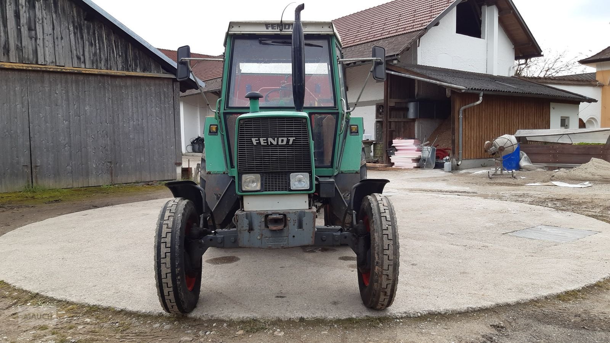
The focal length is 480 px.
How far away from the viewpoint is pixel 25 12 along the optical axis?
10.9 m

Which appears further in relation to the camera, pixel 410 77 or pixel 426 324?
pixel 410 77

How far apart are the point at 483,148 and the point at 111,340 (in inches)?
620

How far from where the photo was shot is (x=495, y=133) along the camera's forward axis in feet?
57.9

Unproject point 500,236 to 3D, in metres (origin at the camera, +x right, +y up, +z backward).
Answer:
(2.56, -0.85, -6.30)

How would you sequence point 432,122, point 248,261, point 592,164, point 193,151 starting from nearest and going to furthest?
1. point 248,261
2. point 592,164
3. point 432,122
4. point 193,151

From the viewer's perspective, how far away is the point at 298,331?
341 centimetres

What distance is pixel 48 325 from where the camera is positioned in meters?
3.56

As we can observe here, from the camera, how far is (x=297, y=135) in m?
3.68

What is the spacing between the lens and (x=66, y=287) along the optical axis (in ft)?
14.3

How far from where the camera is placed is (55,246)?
19.5 feet

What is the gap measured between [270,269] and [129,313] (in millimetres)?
1542

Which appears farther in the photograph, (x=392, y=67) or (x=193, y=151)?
(x=193, y=151)

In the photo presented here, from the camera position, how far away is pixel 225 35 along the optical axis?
4844mm

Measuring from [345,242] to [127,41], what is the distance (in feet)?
34.7

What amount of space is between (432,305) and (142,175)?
1045cm

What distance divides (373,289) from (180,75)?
9.46 feet

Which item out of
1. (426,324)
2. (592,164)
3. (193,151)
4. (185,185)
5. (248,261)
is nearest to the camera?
(426,324)

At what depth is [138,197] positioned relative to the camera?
10773 mm

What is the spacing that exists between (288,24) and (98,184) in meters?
9.01

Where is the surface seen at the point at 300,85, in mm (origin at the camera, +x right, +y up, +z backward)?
(-34, 655, -3688)

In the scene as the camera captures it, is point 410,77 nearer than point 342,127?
No

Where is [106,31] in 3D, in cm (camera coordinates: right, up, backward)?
(-493, 347, -1195)
